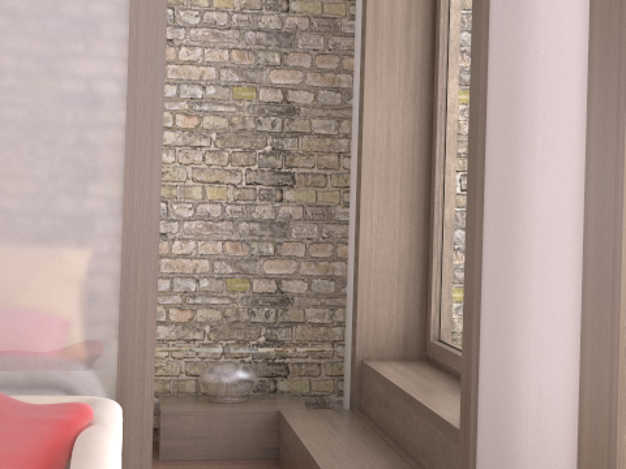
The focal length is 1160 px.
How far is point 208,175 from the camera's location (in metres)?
6.03

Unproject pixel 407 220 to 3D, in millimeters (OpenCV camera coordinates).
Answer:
(473, -69, 5753)

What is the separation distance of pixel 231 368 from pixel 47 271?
8.98 feet

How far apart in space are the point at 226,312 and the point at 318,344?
52 cm

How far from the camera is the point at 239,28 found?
6021mm

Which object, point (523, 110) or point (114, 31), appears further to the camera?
point (523, 110)

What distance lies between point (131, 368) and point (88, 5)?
3.23 feet

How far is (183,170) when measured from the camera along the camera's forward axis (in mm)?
6005

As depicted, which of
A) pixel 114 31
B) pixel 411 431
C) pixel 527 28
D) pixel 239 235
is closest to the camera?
pixel 114 31

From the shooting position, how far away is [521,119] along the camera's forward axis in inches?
136

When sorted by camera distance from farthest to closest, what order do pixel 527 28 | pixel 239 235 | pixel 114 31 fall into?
pixel 239 235 → pixel 527 28 → pixel 114 31

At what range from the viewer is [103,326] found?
10.4ft

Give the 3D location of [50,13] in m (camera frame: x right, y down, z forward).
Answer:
(-0.70, -0.59, 3.12)

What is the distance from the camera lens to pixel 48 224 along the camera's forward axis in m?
3.14

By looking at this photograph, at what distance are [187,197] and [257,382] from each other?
101cm

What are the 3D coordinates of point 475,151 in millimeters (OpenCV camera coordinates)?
(544, -277, 3841)

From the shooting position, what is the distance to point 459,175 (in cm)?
529

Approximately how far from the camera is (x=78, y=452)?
94.0 inches

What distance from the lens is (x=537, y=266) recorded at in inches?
131

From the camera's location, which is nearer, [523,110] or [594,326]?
[594,326]

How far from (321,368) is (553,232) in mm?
3018

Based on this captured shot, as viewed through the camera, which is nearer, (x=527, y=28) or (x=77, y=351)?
(x=77, y=351)

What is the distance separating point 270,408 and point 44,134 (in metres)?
2.85
